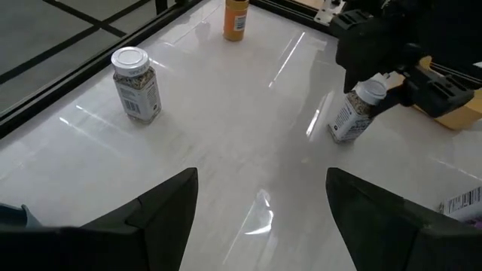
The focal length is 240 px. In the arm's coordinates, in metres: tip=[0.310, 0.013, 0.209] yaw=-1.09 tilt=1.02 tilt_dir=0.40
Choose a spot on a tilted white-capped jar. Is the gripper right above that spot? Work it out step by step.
Tilted white-capped jar: at (354, 113)
Where the gripper would land: (228, 269)
Error right in the picture ≈ 0.170 m
Error up in the picture ≈ 0.192 m
Picture right, in the arm's axes = (cos(yaw), sin(yaw)) = (cos(-1.09), sin(-1.09)) = (0.462, -0.887)
Picture up, in the arm's axes = (-sin(yaw), cos(yaw)) = (0.887, 0.462)
Move = error right × picture right + error up × picture up = 0.170 × (0.462, -0.887) + 0.192 × (0.887, 0.462) = (0.249, -0.062) m
New position = tip + move = (0.310, 0.013) + (0.249, -0.062) = (0.559, -0.049) m
Distance to move = √(0.249² + (-0.062)²) = 0.257 m
Lined up (within 0.02 m)? 0.257 ≥ 0.02, so no
